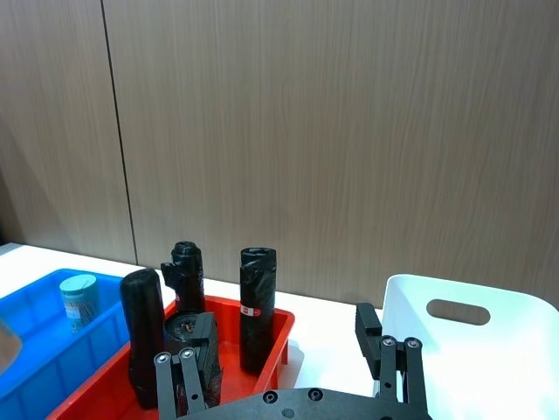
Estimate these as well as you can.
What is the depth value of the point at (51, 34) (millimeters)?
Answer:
635
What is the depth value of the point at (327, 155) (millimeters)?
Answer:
552
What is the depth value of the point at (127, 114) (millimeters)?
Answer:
645
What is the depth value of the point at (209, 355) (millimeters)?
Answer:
146
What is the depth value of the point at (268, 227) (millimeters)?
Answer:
628
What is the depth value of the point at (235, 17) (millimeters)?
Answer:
533
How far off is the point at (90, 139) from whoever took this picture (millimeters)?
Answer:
686
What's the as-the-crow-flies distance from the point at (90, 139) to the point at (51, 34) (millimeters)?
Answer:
198
